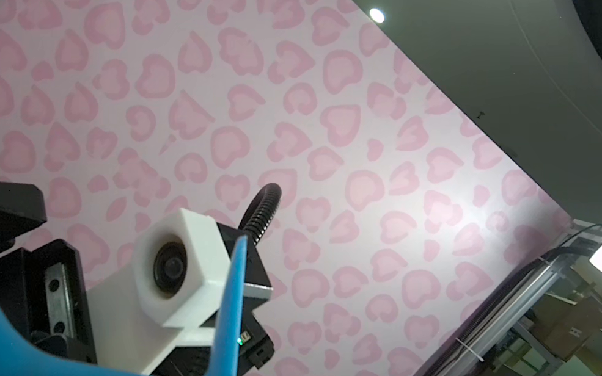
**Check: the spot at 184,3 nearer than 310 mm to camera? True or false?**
false

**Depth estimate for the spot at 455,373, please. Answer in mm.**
832

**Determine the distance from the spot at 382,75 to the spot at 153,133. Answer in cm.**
41.4

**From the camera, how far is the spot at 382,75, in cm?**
77.6

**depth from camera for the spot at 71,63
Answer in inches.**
25.0

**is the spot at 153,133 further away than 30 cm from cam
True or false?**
true

